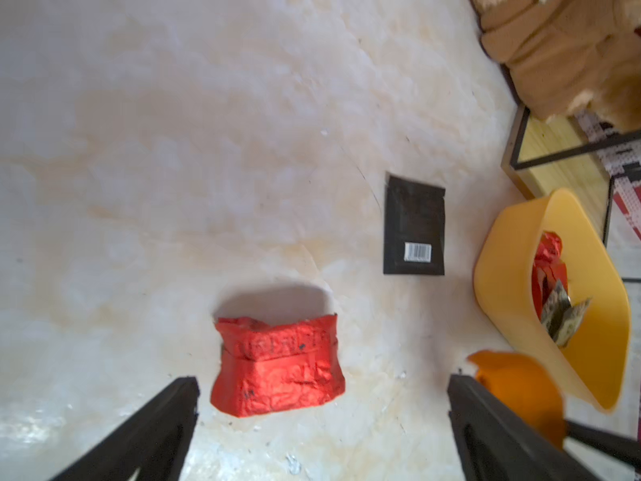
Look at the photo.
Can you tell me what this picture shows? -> A gripper's dark fingers reach over a pale marbled surface holding a shiny red wrapped packet and a flat black packet, with a yellow container of more packets and a brown plush-looking object off to the right.
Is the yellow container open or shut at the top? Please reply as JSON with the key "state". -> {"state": "open"}
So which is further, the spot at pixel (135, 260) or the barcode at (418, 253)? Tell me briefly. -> Looks like the barcode at (418, 253).
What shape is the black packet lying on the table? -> The black packet is a flat rectangle.
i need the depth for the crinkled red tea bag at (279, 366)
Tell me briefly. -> Approximately 175 millimetres.
